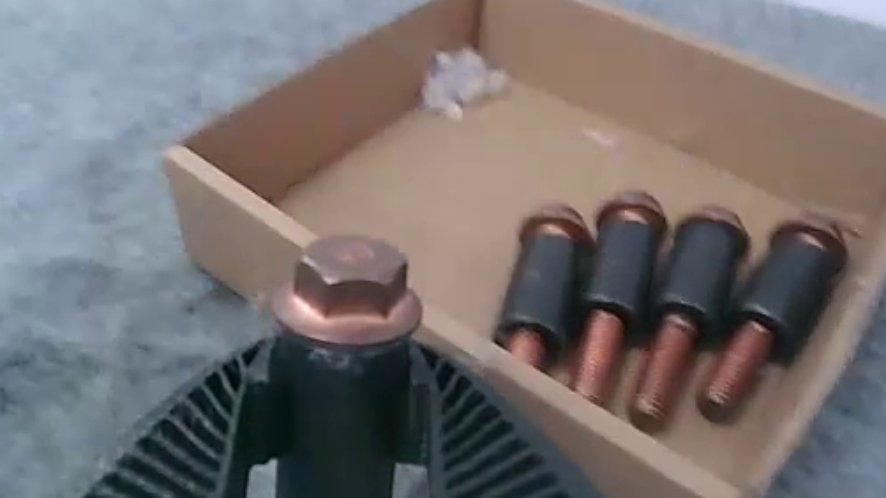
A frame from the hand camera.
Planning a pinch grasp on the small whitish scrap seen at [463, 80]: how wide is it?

1.0 inches

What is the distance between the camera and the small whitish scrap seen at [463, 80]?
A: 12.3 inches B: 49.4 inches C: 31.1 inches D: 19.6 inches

A

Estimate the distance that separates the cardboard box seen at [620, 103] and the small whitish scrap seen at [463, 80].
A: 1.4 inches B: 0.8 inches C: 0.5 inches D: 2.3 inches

D

